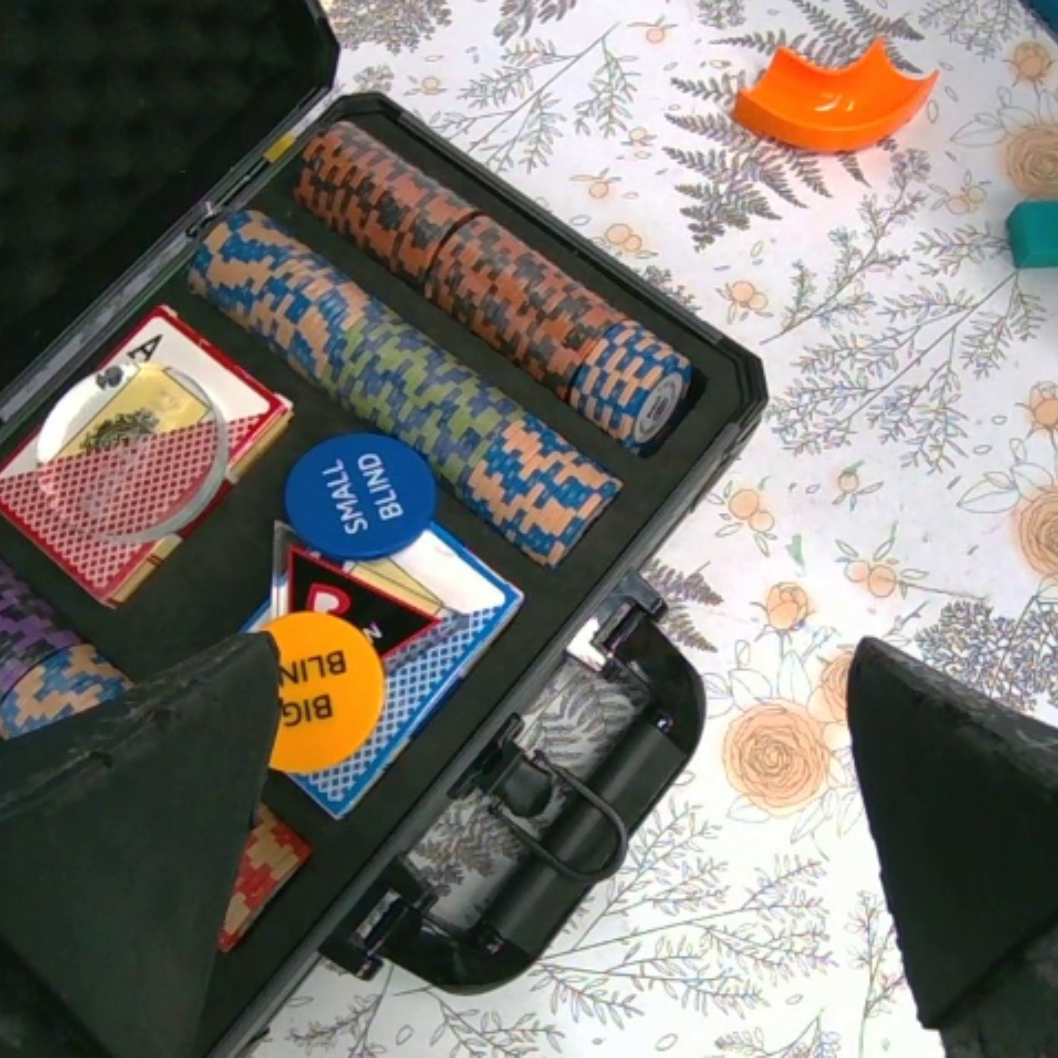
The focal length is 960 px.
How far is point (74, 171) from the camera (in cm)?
33.0
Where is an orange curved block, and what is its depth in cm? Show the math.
Pixel: (815, 107)
Edge pixels: (735, 106), (931, 89)
Size in the image = sqrt((931 - 735)^2 + (106 - 89)^2) = 197 px
True size: about 8.7 cm
Depth = focal length * true size / size in the image = 960 * 8.7 / 197 = 42.4 cm
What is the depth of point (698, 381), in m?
0.343
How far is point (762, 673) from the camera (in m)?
0.363
